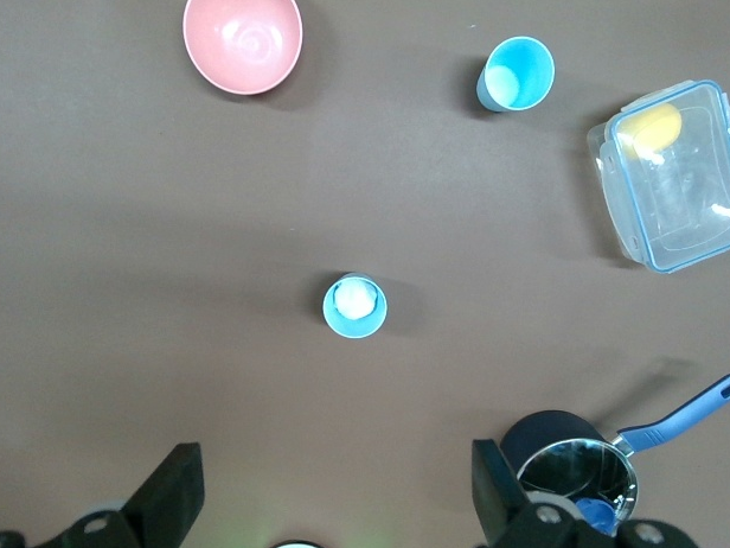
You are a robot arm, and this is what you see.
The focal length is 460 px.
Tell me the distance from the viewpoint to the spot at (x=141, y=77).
Roughly 578 millimetres.

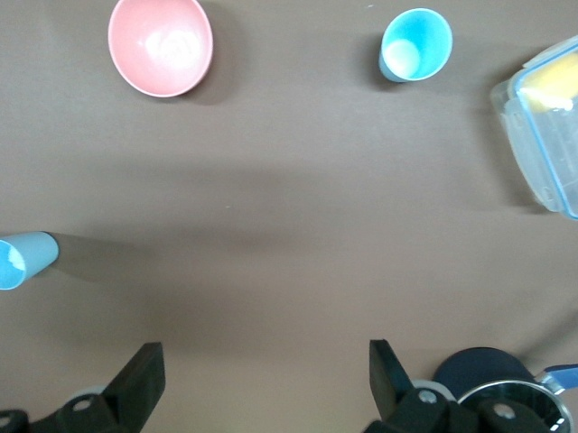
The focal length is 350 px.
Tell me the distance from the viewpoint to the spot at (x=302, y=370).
Roughly 590 millimetres.

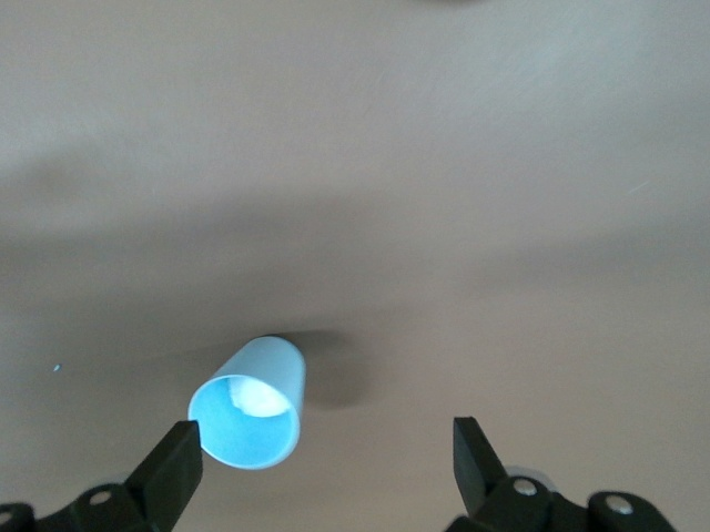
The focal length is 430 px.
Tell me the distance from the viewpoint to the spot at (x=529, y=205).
Roughly 322 millimetres.

